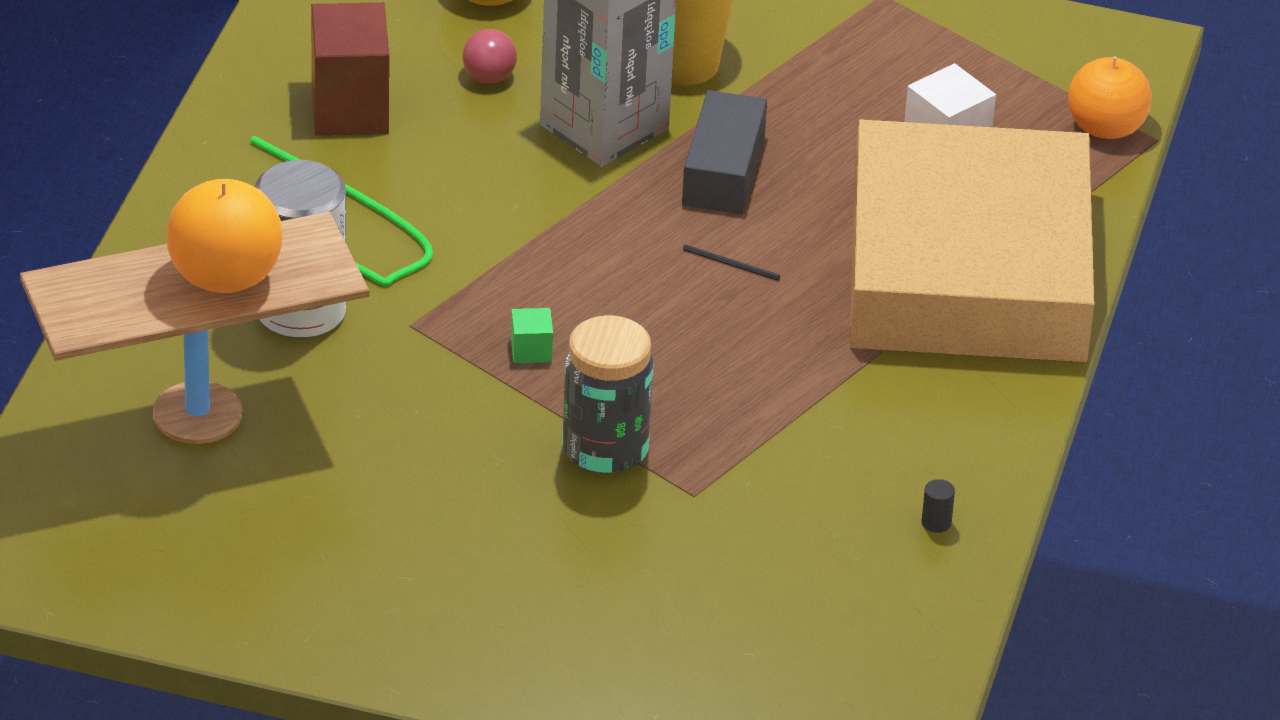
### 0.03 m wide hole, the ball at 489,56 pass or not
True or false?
False.

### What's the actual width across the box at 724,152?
I'd put it at 0.05 m.

